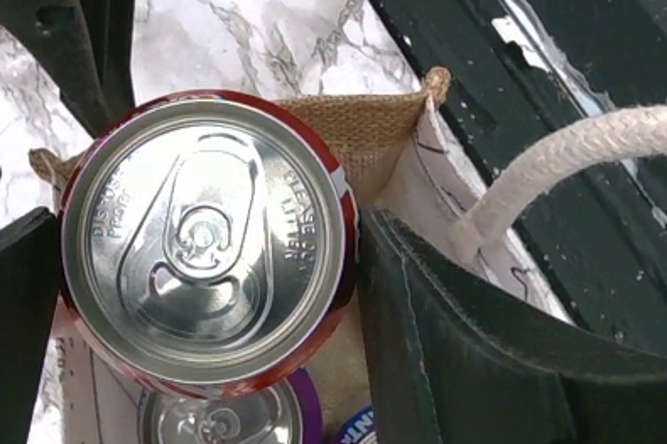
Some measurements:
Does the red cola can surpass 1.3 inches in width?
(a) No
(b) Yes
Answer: (b) Yes
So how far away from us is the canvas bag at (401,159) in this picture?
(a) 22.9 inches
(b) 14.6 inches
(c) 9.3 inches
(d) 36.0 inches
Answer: (c) 9.3 inches
